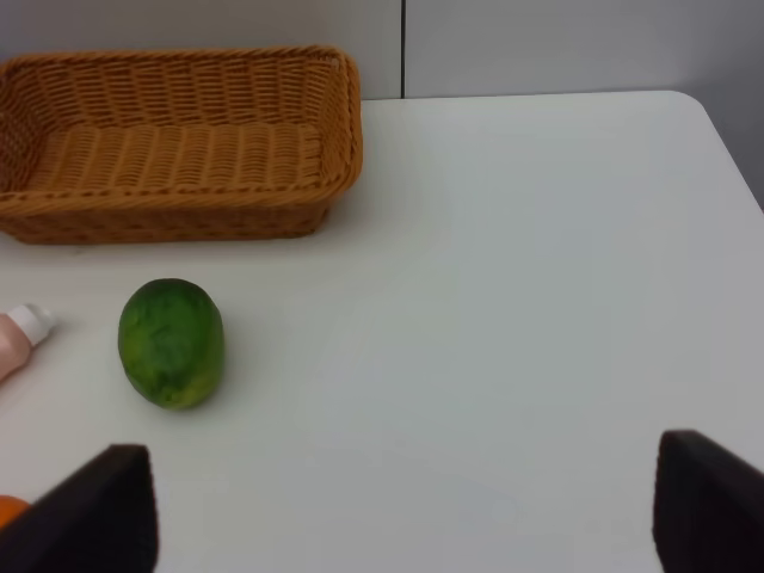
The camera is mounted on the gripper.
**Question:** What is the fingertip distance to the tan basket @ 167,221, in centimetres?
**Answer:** The tan basket @ 167,221 is 43.4 cm away.

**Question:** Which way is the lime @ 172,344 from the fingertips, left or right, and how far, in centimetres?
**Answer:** Roughly 12.3 cm left.

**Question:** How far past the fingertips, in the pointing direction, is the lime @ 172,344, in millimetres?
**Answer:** 272 mm or so.

